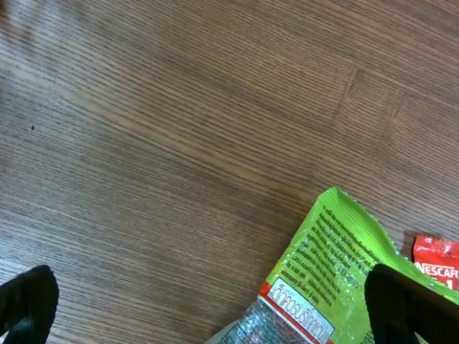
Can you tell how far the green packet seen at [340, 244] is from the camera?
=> 6.9 inches
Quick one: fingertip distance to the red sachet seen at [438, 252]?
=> 7.3 inches
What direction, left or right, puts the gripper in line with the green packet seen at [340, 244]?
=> Right
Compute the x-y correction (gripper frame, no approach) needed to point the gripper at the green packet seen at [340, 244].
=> Right 2.9 inches and down 1.6 inches
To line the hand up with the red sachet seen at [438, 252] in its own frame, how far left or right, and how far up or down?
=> Right 5.9 inches and down 2.5 inches
